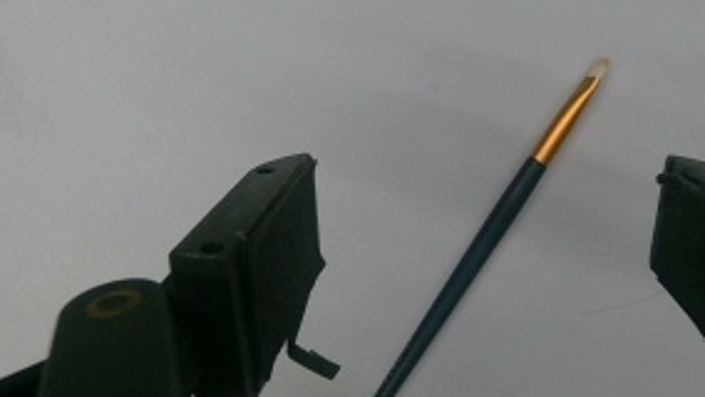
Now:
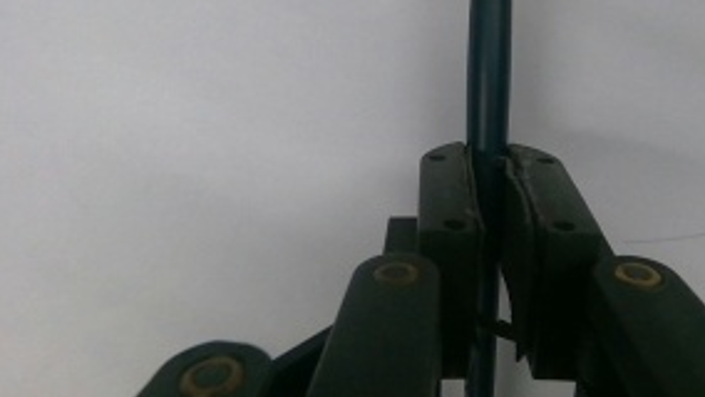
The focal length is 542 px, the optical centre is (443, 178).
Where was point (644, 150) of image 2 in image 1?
[585, 248]
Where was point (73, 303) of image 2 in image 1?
hidden
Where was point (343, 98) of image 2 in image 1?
[384, 230]
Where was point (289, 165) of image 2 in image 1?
[350, 278]
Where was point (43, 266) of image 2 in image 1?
hidden
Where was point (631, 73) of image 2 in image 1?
[570, 199]
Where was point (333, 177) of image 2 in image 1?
[381, 284]
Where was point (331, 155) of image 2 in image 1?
[378, 269]
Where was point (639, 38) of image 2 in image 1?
[572, 176]
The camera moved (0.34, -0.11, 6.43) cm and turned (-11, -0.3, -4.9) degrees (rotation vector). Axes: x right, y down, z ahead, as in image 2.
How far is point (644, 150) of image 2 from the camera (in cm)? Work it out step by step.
In image 1: (585, 248)
Lens distortion: small
Without the rotation = (585, 248) rotated by (11, 0.3, 4.9) degrees = (585, 156)
Parallax in x = 585 - 644 = -59 px
Pixels from centre = 585 - 443 = 142 px
Depth = (focal length · move right - pixels from centre · move ahead) / parallax = (542 · 0.34 - 142 · 6.43) / (-59) = (184.28 - 913.06) / (-59) = -728.78 / (-59) = 12.4 cm
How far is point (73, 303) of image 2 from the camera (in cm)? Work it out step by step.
In image 1: hidden, so can't triangulate
Estimated depth ≈ 13.0 cm
